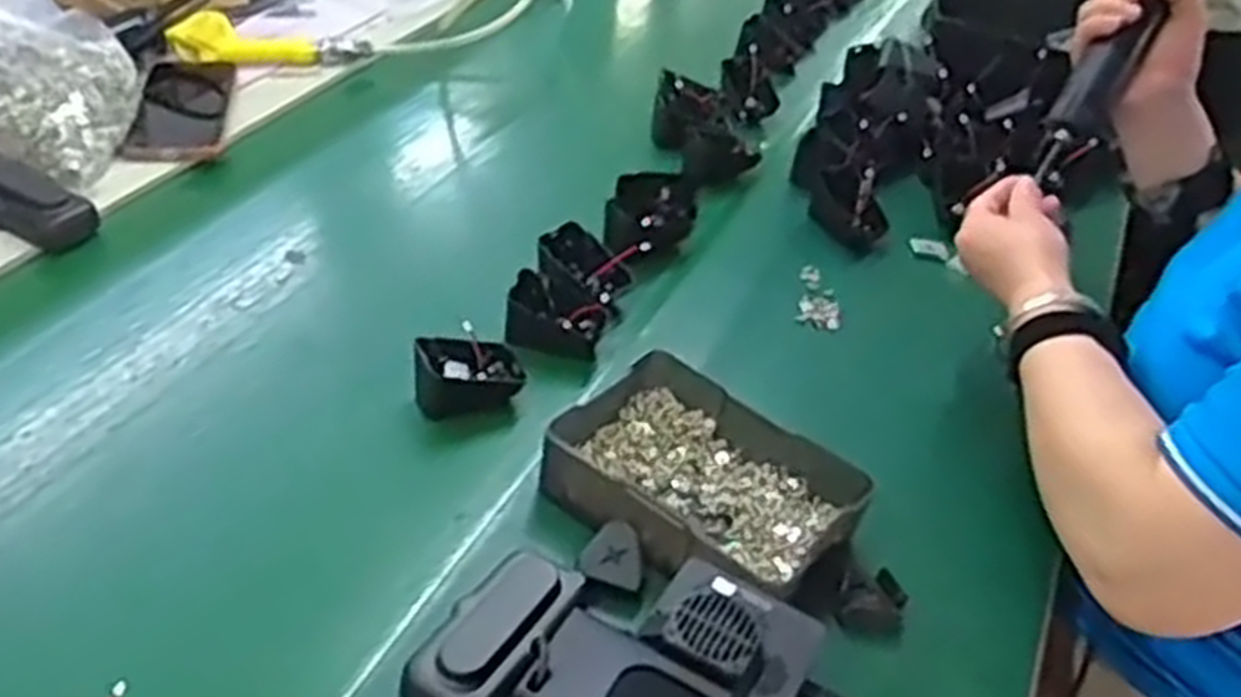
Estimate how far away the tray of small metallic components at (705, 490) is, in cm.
64.1
